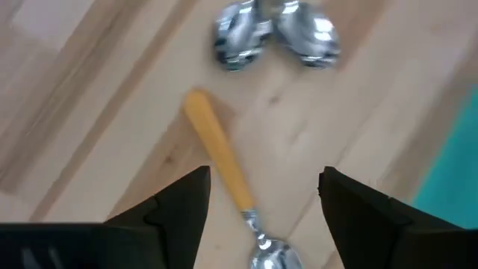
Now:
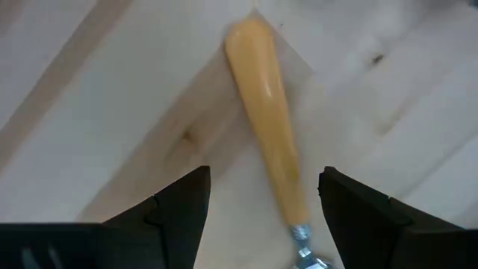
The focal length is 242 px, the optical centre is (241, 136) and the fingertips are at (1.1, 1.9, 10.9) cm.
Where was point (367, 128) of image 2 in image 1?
[280, 143]
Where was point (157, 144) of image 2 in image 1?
[150, 168]
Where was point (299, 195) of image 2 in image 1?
[246, 188]
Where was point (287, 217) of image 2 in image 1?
[239, 204]
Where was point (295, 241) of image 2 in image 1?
[250, 225]
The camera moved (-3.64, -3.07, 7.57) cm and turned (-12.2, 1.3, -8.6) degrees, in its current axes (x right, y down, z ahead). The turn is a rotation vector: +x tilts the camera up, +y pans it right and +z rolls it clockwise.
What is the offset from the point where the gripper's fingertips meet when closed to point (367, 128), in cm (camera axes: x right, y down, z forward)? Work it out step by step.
Same point in image 1: (280, 143)
Lens distortion: small
Corrected for the turn = (280, 143) rotated by (12.2, -1.3, 8.6) degrees = (277, 97)
Parallax in x = 277 − 367 = -90 px
Pixels from centre = 277 − 241 = 36 px
Depth = (focal length × move right − pixels from centre × move ahead) ÷ parallax = (242 × (-3.64) − 36 × 7.57) ÷ (-90) = (-880.88 − 272.52) ÷ (-90) = -1153.4 ÷ (-90) = 12.8 cm
Right of the camera = (x − centre x) × depth ÷ focal length = (367 − 241) × 12.8 ÷ 242 = 6.7 cm
Down from the camera = (y − centre y) × depth ÷ focal length = (128 − 136) × 12.8 ÷ 242 = -0.4 cm
Offset = (right, down, depth) − fingertips = (6.7, -0.4, 12.8) − (1.1, 1.9, 10.9) = (5.6, -2.3, 1.9) cm
Between the fingers? no
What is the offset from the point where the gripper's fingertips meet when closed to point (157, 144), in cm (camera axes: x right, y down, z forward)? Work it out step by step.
Same point in image 1: (150, 168)
Lens distortion: small
Corrected for the turn = (150, 168) rotated by (12.2, -1.3, 8.6) degrees = (144, 102)
Parallax in y = 102 − 144 = -42 px
Pixels from centre = 102 − 136 = -34 px
Depth = (focal length × move down − pixels from centre × move ahead) ÷ parallax = (242 × (-3.07) − (-34) × 7.57) ÷ (-42) = (-742.94 − (-257.38)) ÷ (-42) = -485.56 ÷ (-42) = 11.6 cm
Right of the camera = (x − centre x) × depth ÷ focal length = (157 − 241) × 11.6 ÷ 242 = -4.0 cm
Down from the camera = (y − centre y) × depth ÷ focal length = (144 − 136) × 11.6 ÷ 242 = 0.4 cm
Offset = (right, down, depth) − fingertips = (-4.0, 0.4, 11.6) − (1.1, 1.9, 10.9) = (-5.1, -1.5, 0.7) cm
Between the fingers? no
